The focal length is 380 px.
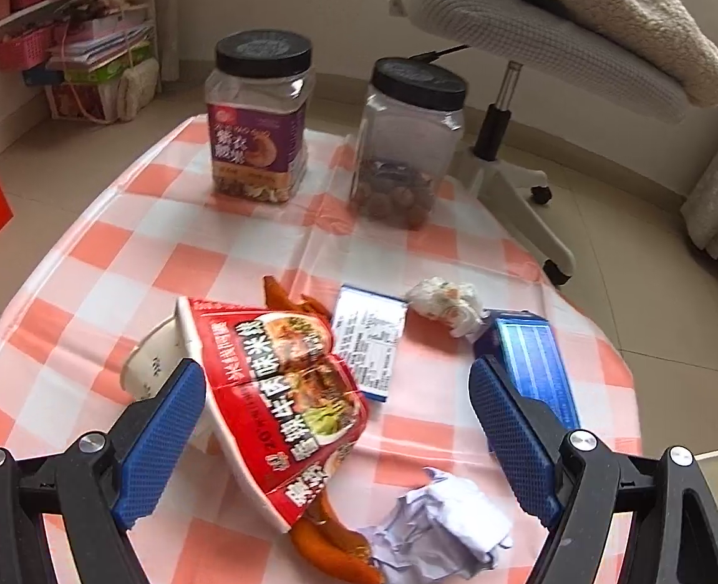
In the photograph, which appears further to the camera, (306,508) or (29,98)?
(29,98)

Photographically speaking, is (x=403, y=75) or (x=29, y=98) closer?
(x=403, y=75)

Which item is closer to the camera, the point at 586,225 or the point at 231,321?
the point at 231,321

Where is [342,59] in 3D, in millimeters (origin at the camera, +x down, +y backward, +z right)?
(-740, -1067, -46)

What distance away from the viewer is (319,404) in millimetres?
209

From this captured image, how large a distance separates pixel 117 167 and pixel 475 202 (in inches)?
34.70

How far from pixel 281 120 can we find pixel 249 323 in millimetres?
202

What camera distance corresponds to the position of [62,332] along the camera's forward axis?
26.2 cm

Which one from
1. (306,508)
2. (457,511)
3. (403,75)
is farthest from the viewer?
(403,75)

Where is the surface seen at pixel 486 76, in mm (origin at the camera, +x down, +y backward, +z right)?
(-672, -1036, 418)

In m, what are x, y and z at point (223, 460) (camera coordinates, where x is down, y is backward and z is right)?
(0.117, -0.235, -0.091)

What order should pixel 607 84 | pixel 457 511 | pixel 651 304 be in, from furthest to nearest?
1. pixel 651 304
2. pixel 607 84
3. pixel 457 511

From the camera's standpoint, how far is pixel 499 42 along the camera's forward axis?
33.6cm

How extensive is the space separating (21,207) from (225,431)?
0.974 metres

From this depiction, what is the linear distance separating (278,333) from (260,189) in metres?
0.226

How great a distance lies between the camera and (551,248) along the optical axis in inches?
28.42

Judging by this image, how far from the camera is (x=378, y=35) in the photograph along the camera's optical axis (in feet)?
3.248

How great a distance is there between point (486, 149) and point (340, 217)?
479 mm

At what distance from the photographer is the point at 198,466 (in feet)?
0.749

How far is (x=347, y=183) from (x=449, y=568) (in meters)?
0.394

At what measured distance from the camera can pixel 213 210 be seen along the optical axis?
382mm

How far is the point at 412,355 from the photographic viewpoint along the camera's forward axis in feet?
1.030

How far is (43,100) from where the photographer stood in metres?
0.902
